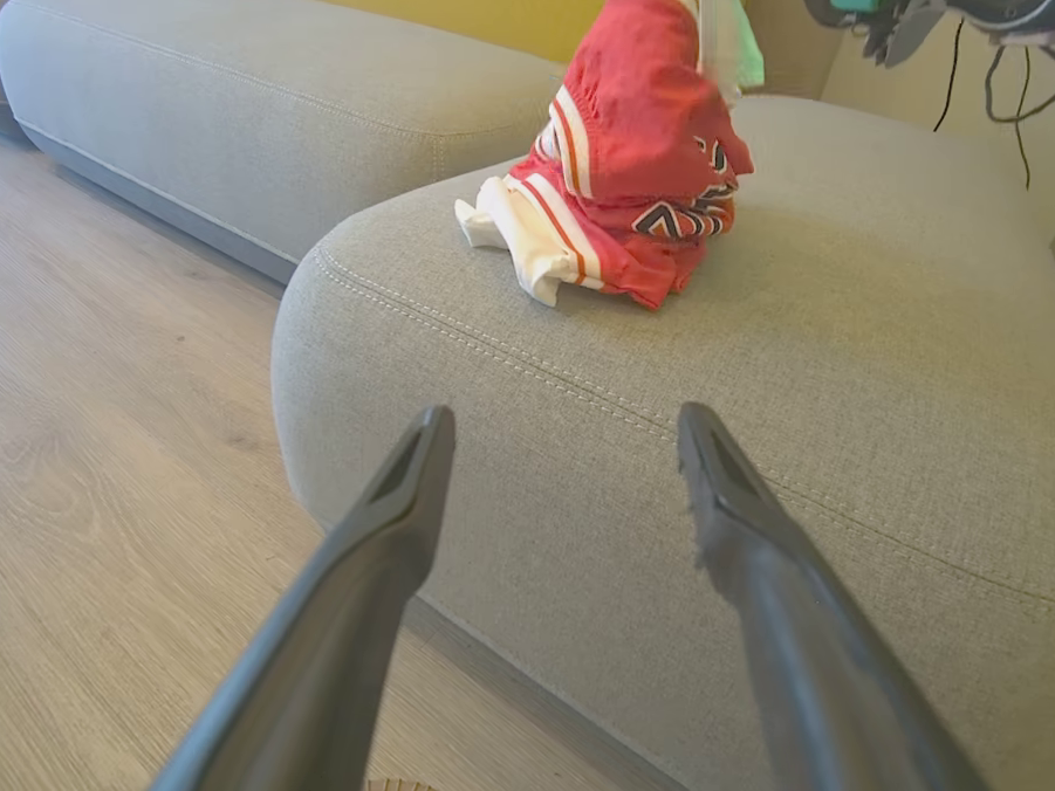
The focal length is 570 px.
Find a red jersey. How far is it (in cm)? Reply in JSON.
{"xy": [634, 171], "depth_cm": 30.2}
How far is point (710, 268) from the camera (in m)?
0.375
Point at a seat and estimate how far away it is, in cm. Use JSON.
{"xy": [831, 359], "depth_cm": 31.4}
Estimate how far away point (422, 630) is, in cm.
50.2
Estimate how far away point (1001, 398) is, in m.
0.303
